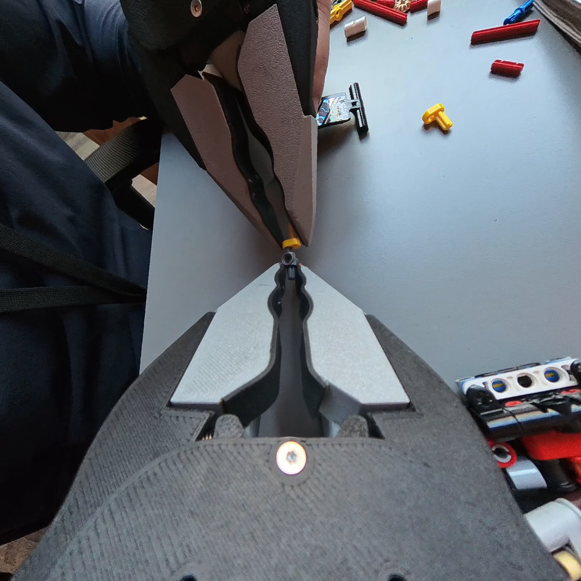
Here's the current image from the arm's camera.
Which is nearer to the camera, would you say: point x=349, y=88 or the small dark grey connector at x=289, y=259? the small dark grey connector at x=289, y=259
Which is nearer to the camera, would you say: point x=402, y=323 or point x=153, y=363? point x=153, y=363
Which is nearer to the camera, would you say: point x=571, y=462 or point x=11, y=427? point x=571, y=462
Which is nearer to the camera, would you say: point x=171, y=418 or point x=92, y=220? point x=171, y=418
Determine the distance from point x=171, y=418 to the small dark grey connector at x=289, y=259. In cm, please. about 9.9 centimeters
